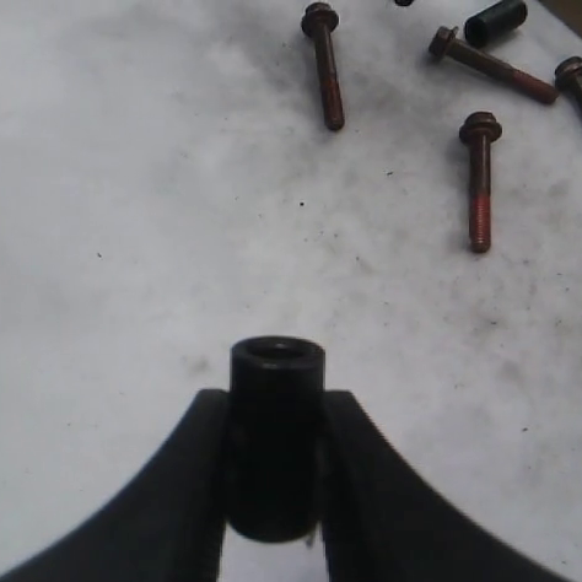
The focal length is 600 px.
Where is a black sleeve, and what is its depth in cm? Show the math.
Pixel: (278, 430)
Endpoints: (272, 543), (279, 337)
Size in the image = sqrt((279 - 272)^2 + (543 - 337)^2) = 206 px
Physical size: about 3.7 cm
Distance = focal length * physical size / size in the image = 600 * 3.7 / 206 = 10.8 cm
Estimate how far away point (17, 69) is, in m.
0.301
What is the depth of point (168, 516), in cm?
7.4
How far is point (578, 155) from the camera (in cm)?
32.3
